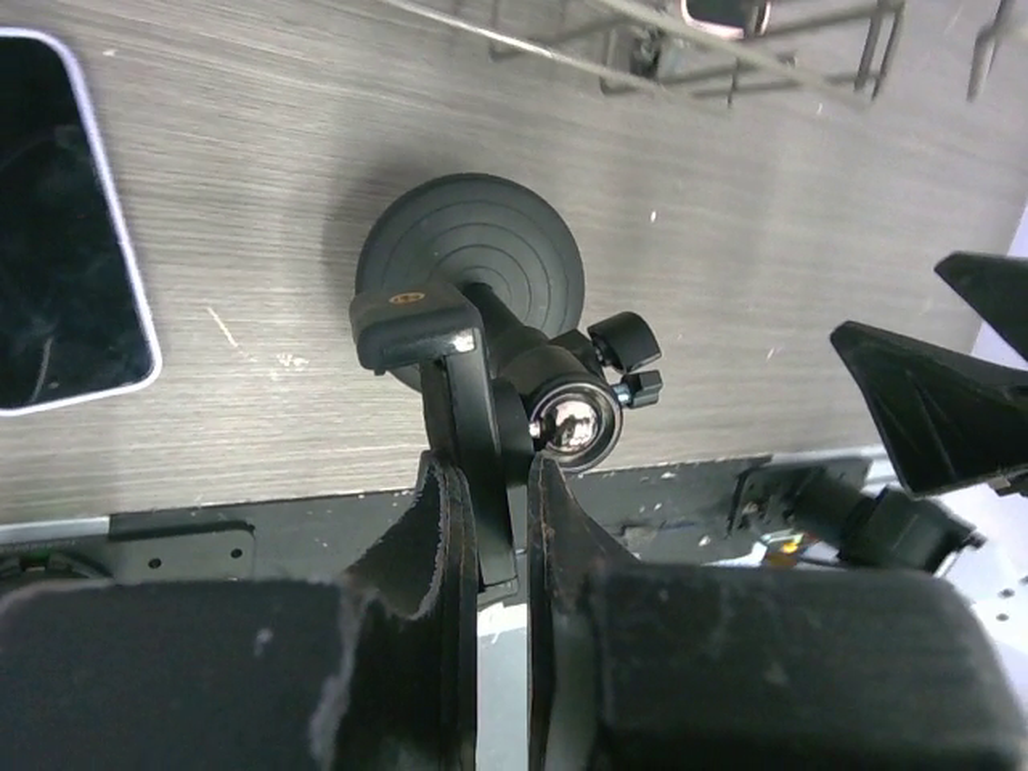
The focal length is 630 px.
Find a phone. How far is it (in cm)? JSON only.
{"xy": [76, 322], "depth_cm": 27.6}
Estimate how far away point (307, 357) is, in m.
0.343
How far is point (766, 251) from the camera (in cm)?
49.5
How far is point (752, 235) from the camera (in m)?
0.482
